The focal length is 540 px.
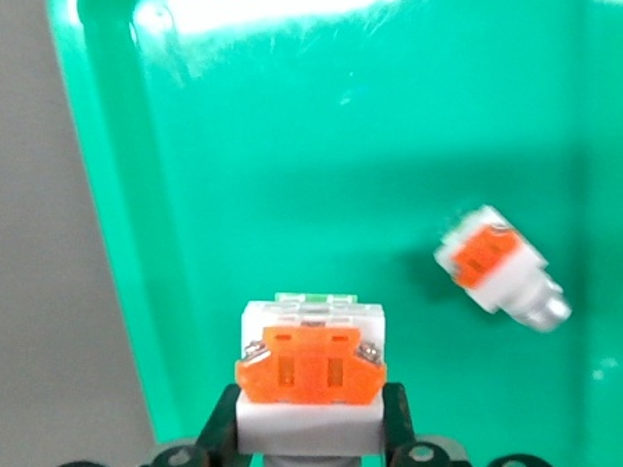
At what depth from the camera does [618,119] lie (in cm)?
23.6

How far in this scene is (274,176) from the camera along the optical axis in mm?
276

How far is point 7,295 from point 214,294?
0.12m

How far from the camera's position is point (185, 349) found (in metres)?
0.30

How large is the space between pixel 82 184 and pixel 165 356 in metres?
0.10

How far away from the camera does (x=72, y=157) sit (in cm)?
28.4

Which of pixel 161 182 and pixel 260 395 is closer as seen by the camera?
pixel 260 395

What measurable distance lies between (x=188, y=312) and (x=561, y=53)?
231 mm

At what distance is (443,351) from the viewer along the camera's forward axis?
29.4 centimetres

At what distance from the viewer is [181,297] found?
29.4cm

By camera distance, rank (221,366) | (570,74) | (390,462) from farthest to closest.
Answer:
(221,366) → (570,74) → (390,462)

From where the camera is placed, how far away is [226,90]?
0.27 metres

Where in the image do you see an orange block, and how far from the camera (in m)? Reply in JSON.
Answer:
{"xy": [310, 374], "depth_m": 0.134}

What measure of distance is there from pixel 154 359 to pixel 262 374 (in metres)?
0.17

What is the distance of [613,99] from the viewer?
23.7 cm

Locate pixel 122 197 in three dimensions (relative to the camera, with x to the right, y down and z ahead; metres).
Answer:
(-0.088, -0.017, 0.260)

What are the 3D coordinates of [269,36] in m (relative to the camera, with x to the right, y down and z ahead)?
(-0.020, -0.094, 0.258)

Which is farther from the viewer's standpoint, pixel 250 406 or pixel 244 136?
pixel 244 136
